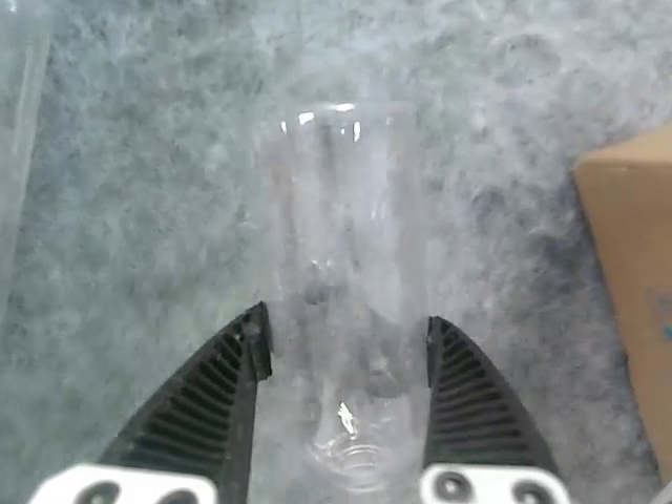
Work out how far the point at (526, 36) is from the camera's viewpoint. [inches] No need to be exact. about 6 inches
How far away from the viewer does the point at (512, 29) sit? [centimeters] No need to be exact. about 14 centimeters
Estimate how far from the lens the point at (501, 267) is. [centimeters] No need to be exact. about 15 centimeters
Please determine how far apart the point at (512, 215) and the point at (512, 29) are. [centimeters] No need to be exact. about 6 centimeters
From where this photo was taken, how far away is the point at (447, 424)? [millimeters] about 93 millimeters
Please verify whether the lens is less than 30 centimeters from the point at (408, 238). yes
